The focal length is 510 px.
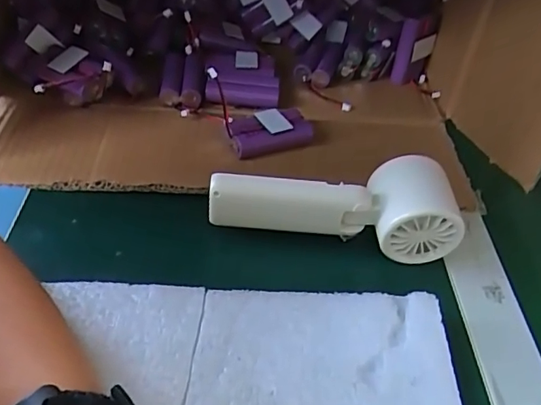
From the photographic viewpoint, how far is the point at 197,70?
474 mm

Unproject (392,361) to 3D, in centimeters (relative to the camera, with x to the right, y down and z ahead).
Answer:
(6.7, 8.8, 28.5)

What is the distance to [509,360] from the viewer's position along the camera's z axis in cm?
31.0

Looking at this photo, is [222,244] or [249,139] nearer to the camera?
[222,244]

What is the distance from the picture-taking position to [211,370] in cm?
27.4

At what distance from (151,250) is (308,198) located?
0.117 metres

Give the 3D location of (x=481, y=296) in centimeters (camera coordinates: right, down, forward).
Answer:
(13.9, 6.2, 34.0)

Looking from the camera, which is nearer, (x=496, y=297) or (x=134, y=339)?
(x=134, y=339)

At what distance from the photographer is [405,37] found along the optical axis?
48.7 centimetres

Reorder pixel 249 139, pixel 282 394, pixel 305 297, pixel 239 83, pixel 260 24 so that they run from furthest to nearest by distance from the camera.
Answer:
pixel 260 24 > pixel 239 83 > pixel 249 139 > pixel 305 297 > pixel 282 394

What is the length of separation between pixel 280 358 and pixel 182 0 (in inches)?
14.31

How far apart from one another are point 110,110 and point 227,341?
25.4 cm

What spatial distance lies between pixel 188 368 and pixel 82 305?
7.5 cm

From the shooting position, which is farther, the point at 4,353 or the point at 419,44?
the point at 419,44

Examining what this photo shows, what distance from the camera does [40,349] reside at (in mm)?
225

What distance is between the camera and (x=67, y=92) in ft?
1.395

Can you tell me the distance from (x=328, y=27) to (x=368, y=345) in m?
0.361

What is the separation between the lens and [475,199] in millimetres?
405

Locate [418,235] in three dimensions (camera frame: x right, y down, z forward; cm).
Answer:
(9.7, 2.2, 33.8)

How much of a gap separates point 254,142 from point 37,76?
7.43 inches

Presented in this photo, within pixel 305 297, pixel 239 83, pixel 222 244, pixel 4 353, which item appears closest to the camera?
pixel 4 353

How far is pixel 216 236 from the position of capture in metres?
0.362

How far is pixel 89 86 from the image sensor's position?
1.358 ft
